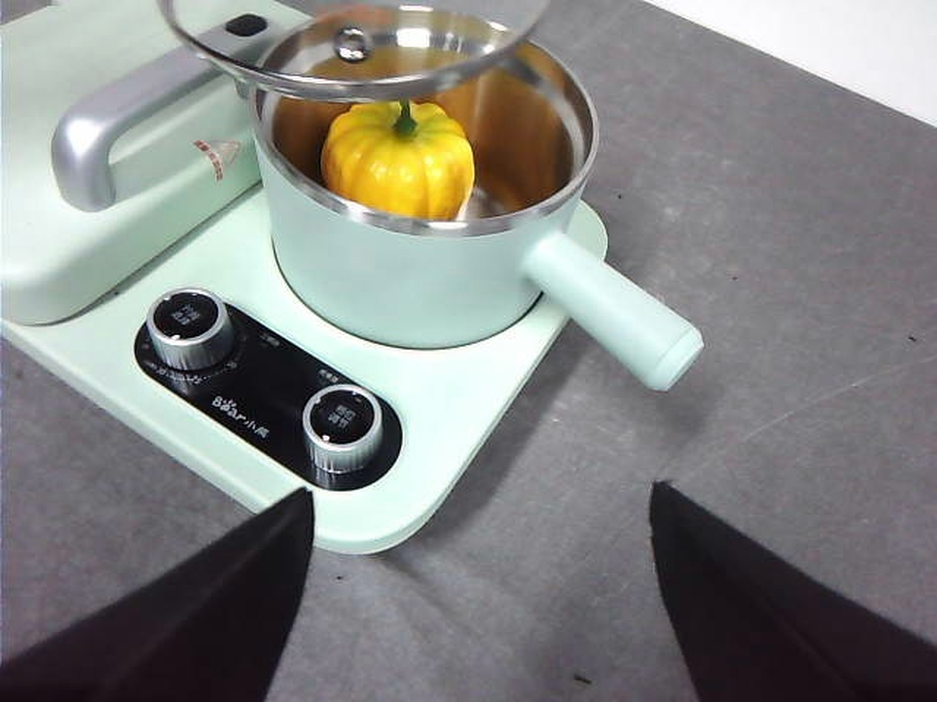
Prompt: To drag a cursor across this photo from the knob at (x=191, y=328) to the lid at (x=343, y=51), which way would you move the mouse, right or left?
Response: right

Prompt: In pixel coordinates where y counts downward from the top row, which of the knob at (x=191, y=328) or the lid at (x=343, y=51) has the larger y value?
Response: the knob

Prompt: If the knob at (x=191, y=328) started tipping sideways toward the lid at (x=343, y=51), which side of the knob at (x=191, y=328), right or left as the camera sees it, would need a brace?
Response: right

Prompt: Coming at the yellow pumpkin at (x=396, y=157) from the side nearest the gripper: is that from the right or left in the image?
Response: right

